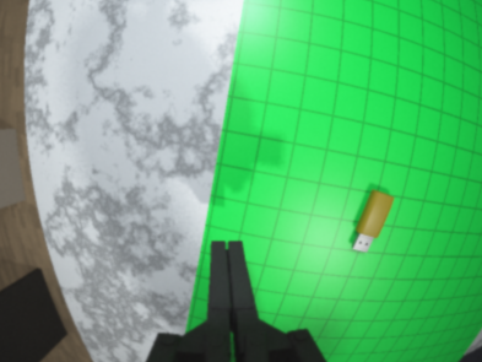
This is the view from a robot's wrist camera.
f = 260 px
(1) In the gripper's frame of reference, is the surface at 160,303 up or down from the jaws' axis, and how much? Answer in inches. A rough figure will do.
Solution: Down 4in.
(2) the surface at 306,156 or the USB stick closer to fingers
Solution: The surface at 306,156.
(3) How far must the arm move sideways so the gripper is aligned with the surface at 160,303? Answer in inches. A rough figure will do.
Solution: Left 2in.
